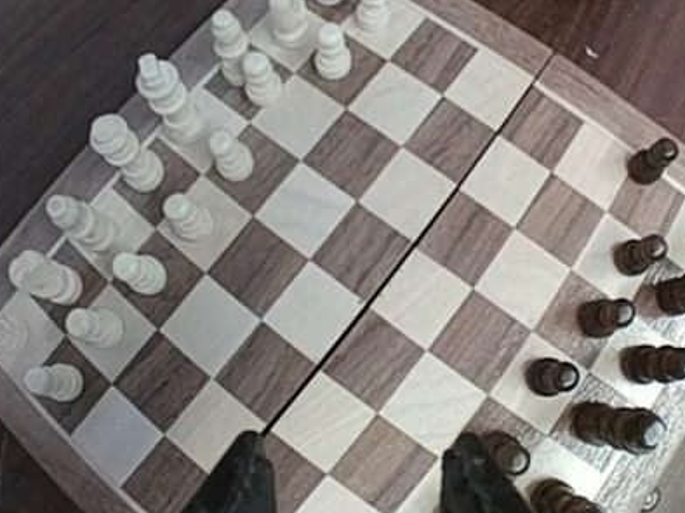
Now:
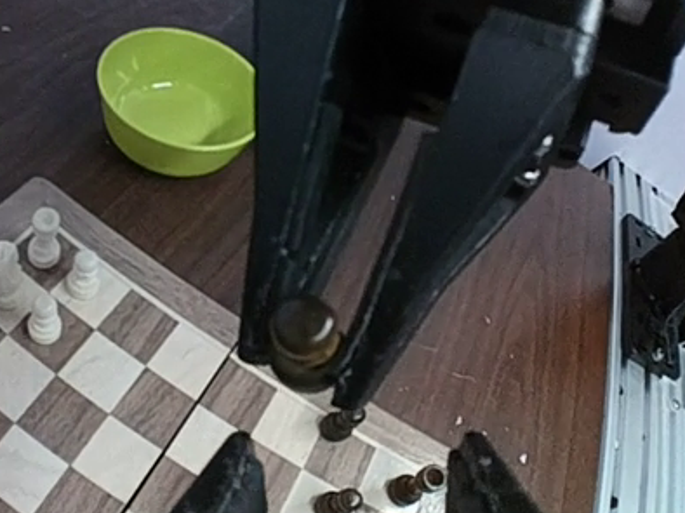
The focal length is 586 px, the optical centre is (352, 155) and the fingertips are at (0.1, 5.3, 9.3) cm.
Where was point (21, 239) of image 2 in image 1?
out of view
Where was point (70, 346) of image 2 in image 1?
[361, 79]
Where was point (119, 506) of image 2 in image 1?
[406, 244]
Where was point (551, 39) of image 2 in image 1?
out of view
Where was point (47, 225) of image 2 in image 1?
out of view
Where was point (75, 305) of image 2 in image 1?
[366, 37]
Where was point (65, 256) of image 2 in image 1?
out of view
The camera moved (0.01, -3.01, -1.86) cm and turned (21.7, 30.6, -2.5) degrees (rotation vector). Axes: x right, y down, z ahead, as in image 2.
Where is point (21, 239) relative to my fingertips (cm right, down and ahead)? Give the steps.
In image 1: out of view, so can't triangulate
Depth ≈ 26.2 cm
Right of the camera ≈ -16.7 cm
Down from the camera ≈ 4.2 cm
From the fingertips = (right, down, depth) − fingertips = (-16.7, 4.2, 26.2) − (0.1, 5.3, 9.3) = (-16.8, -1.1, 16.9) cm
Between the fingers? no
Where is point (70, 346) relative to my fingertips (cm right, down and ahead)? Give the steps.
In image 1: (361, 79)
Lens distortion: too large to triangulate
Depth ≈ 23.8 cm
Right of the camera ≈ -12.9 cm
Down from the camera ≈ 8.8 cm
From the fingertips = (right, down, depth) − fingertips = (-12.9, 8.8, 23.8) − (0.1, 5.3, 9.3) = (-13.0, 3.5, 14.5) cm
Between the fingers? no
